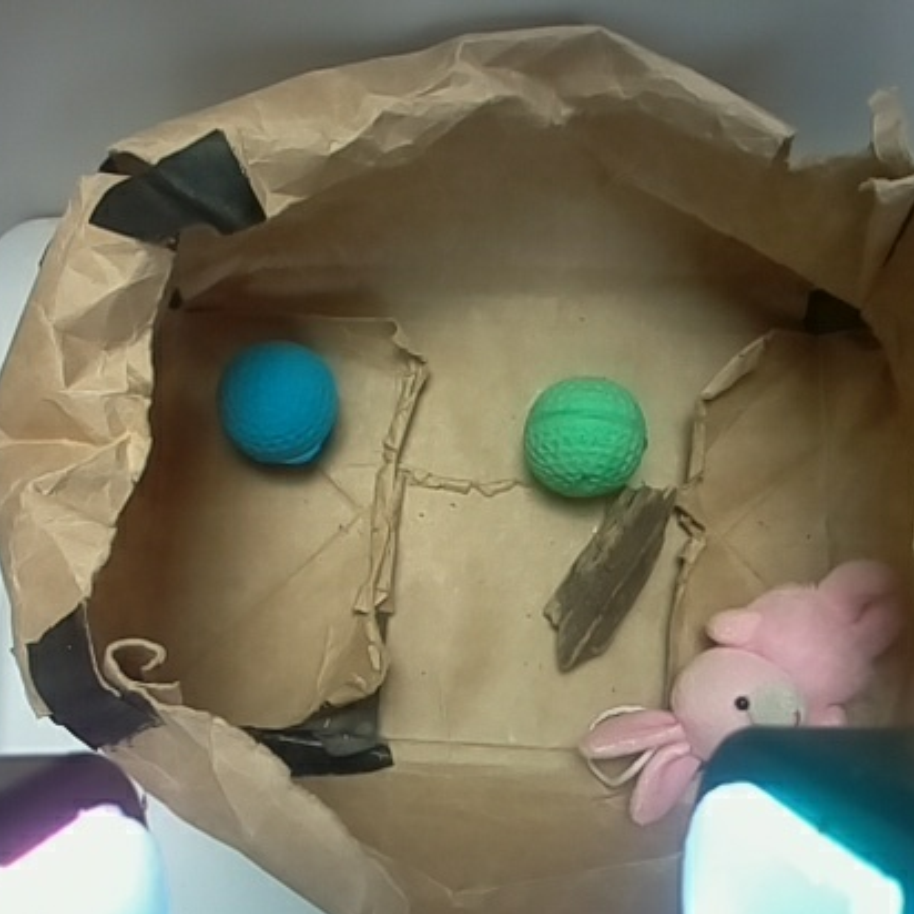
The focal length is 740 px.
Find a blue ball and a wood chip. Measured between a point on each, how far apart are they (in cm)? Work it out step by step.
Blue ball: at (278, 402), depth ≈ 24.3 cm
Wood chip: at (611, 573), depth ≈ 25.1 cm
Difference across the image ≈ 12.6 cm
Depth difference = 25.1 - 24.3 = 0.8 cm
Straight-line distance = √(difference across the image² + depth difference²) = √(12.6² + 0.8²) = 12.6 cm
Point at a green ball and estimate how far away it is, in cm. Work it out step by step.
Position in the image: (582, 435)
Edge pixels: (524, 438), (646, 438)
Apparent size = 646 - 524 = 122 px
Real size ≈ 3.9 cm
Depth = focal length × real size / apparent size = 740 × 3.9 / 122 = 23.7 cm
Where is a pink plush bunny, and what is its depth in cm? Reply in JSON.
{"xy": [770, 679], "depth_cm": 22.1}
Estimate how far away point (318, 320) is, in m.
0.273
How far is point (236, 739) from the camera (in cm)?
13.9
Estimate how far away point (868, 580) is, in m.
0.226
